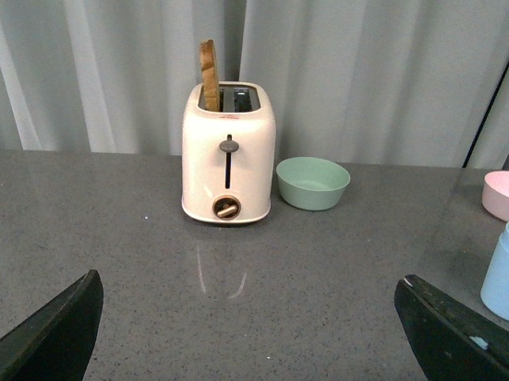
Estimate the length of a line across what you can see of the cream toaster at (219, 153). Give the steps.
Actual span ≈ 12.3 cm
Endpoints: (182, 153), (273, 153)
Apparent span = 273 − 182 = 91 px
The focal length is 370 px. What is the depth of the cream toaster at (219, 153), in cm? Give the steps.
Distance = focal length × actual span ÷ apparent span = 370 × 12.3 ÷ 91 = 50.0 cm
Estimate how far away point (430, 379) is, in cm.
8.7
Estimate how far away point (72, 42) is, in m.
0.658
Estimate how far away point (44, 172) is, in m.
0.713
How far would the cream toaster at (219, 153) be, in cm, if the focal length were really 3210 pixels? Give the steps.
Distance = focal length × actual span ÷ apparent span = 3210 × 12.3 ÷ 91 = 433.9 cm
